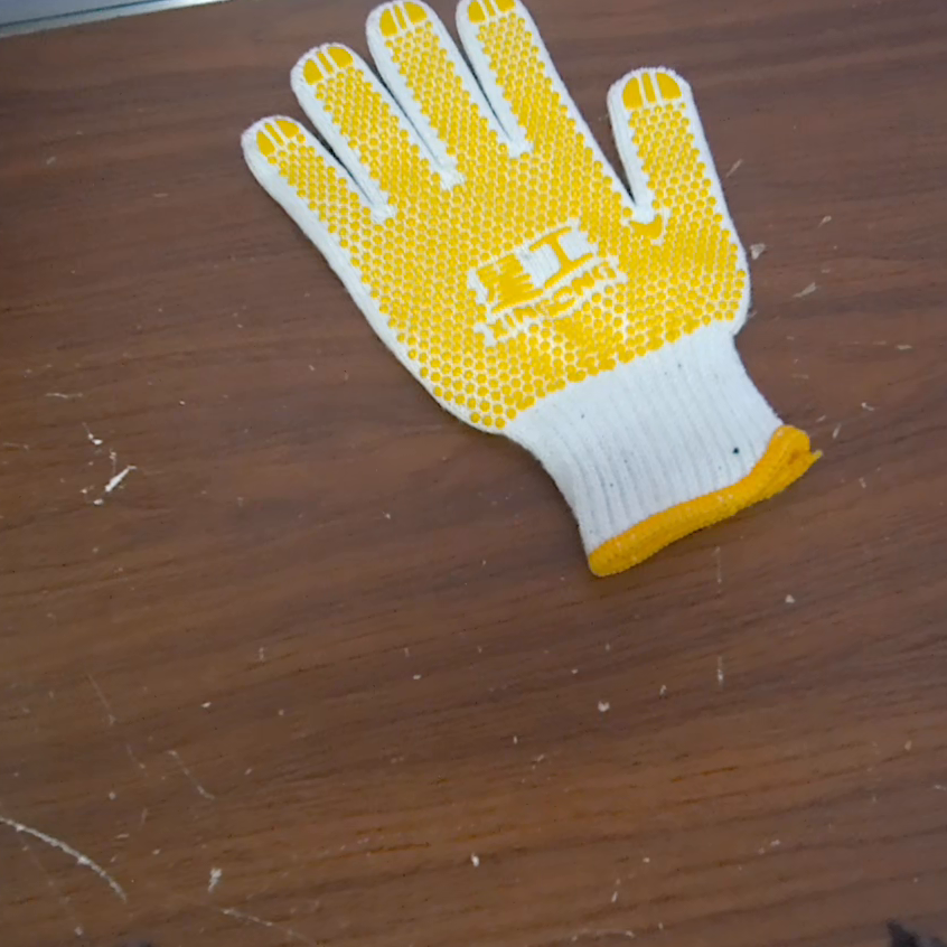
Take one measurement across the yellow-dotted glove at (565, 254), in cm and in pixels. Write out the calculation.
Actual size: about 13.2 cm
Edge pixels: (414, 372), (707, 145)
Size in pixels = sqrt((707 - 414)^2 + (372 - 145)^2) = 371 px
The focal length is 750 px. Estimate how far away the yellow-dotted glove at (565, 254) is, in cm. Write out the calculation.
Depth = focal length * actual size / size in pixels = 750 * 13.2 / 371 = 26.7 cm
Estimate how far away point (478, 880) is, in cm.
19.9
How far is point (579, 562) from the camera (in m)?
0.226
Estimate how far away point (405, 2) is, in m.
0.288
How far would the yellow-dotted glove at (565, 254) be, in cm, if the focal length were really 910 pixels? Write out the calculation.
Depth = focal length * actual size / size in pixels = 910 * 13.2 / 371 = 32.4 cm
